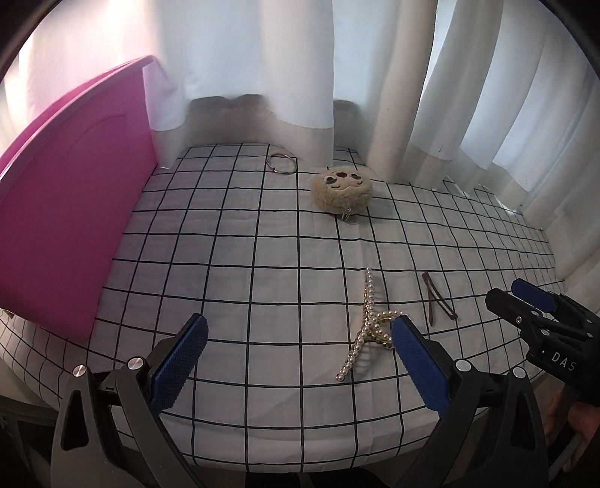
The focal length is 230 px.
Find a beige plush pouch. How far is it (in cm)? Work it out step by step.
Position in the image: (344, 192)
Edges: (314, 176), (367, 206)
Size in the image = √((367 - 314)² + (206 - 176)²) = 61 px
Physical size ≈ 7.3 cm
Depth = focal length × physical size / size in the image = 230 × 7.3 / 61 = 27.5 cm
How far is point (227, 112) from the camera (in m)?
0.31
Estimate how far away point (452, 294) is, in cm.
24.1
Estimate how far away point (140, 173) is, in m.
0.26
